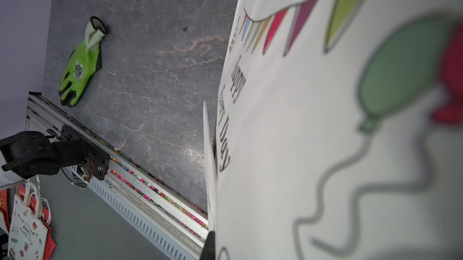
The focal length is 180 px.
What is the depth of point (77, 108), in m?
0.500
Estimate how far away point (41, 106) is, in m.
0.566
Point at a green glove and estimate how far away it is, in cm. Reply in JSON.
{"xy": [83, 64], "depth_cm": 44.7}
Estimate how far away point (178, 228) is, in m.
0.395
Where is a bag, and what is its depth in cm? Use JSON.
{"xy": [29, 230], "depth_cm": 64.0}
